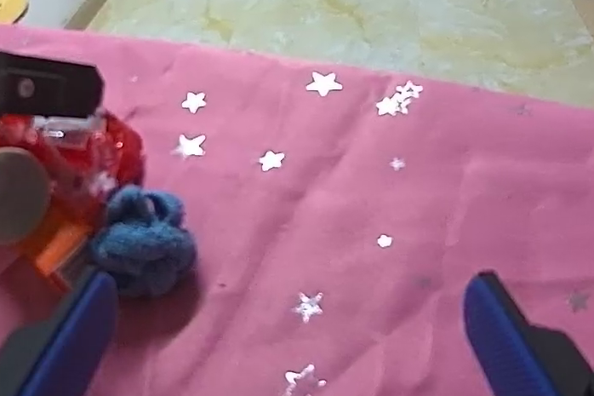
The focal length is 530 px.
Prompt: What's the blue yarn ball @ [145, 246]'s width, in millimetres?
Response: 32

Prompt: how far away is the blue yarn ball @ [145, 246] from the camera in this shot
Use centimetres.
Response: 16.0

